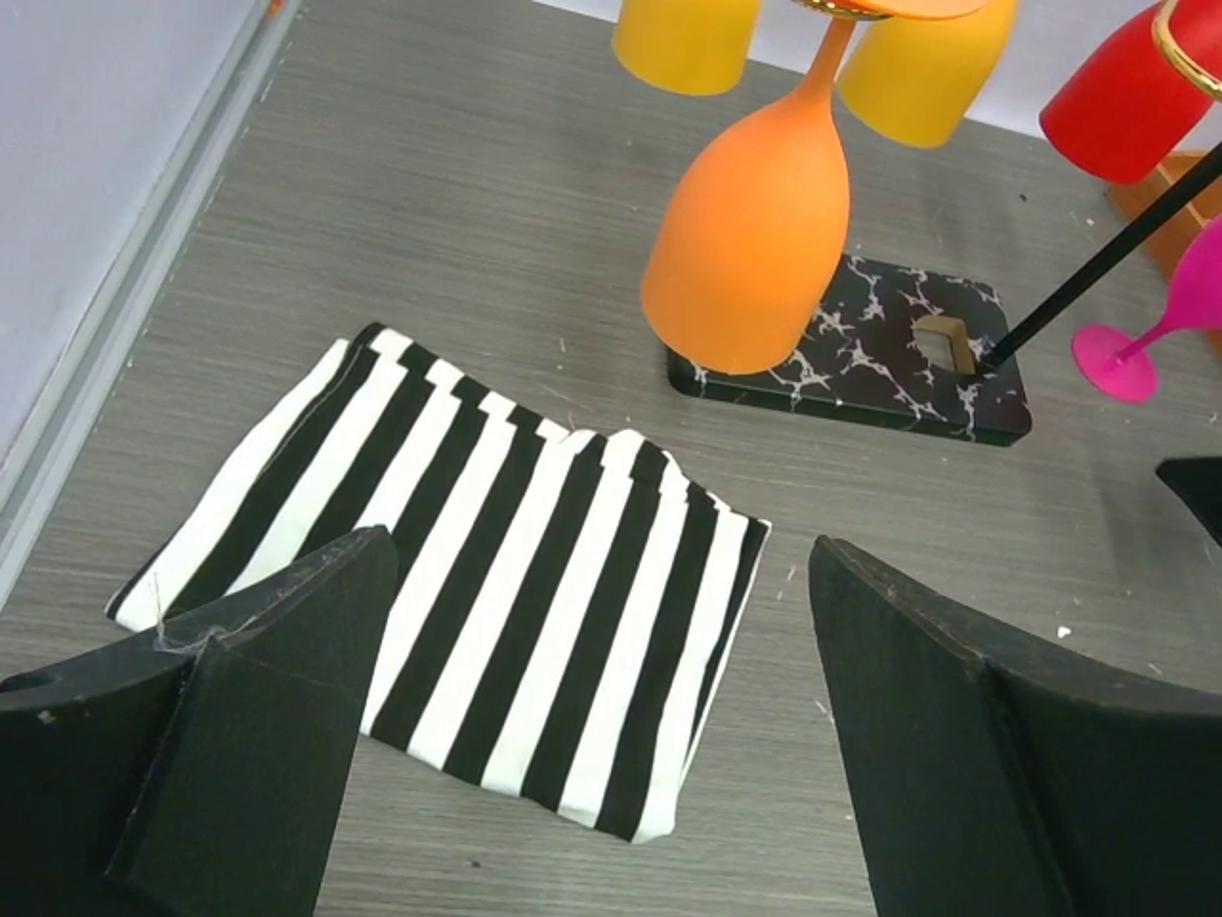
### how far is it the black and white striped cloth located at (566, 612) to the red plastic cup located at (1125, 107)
46.0 centimeters or so.

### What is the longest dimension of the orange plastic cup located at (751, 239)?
Around 12.8 centimeters long.

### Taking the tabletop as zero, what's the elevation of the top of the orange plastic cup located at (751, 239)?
Its top is 23.6 centimeters up.

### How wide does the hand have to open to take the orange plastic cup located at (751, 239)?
Maybe 6.6 centimeters.

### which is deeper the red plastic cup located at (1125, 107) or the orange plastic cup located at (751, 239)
The red plastic cup is more distant.

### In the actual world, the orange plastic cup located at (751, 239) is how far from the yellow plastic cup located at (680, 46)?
Somewhere around 20.1 centimeters.

